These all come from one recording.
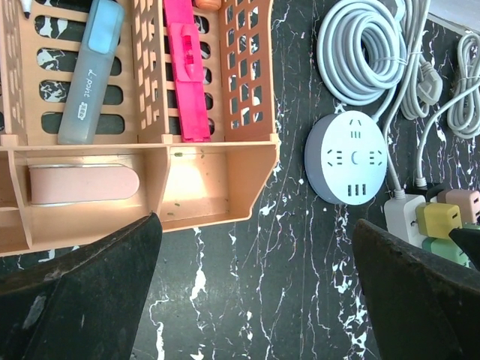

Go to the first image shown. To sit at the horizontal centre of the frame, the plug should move left.
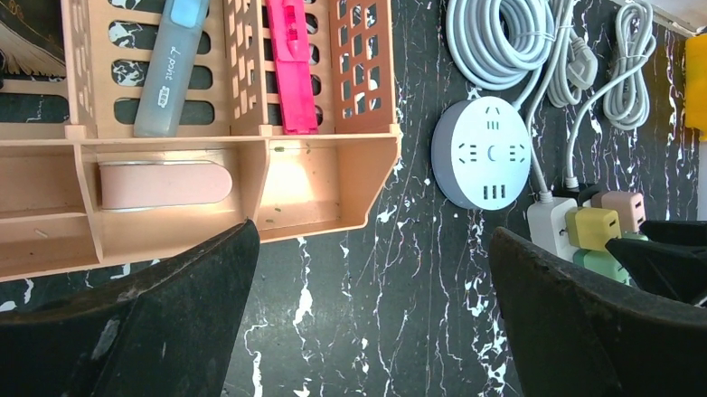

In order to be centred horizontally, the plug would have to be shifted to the left.
